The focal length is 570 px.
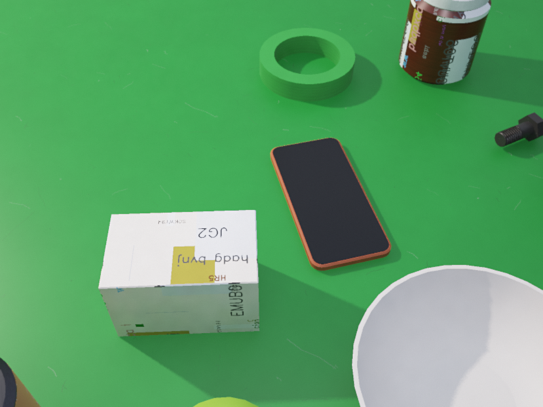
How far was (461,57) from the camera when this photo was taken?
2.055 ft

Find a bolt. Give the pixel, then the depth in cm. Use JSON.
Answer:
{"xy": [522, 131], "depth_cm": 57.9}

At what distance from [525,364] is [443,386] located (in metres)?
0.063

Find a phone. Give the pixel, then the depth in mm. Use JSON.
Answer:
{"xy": [328, 205], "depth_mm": 527}

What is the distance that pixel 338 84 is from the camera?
63.3 centimetres

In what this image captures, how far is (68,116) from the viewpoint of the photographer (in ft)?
2.031

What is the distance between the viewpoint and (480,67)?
0.680 m

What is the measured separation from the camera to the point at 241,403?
0.351 meters

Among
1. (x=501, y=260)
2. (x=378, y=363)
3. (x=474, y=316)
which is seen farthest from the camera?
(x=501, y=260)

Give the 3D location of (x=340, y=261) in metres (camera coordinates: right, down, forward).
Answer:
(0.058, 0.049, 0.486)

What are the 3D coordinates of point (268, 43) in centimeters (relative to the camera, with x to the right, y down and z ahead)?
(-0.4, -18.8, 66.9)

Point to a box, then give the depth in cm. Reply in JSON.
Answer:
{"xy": [182, 273], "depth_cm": 40.3}

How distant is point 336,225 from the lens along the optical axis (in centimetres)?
51.1

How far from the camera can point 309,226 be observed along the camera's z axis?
51.0 centimetres

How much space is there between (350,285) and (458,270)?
9.1cm

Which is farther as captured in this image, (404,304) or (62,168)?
(62,168)

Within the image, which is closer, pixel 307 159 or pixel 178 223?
pixel 178 223

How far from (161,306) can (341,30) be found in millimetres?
462

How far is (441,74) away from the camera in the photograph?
63.9cm

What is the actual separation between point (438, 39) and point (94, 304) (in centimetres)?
43.6
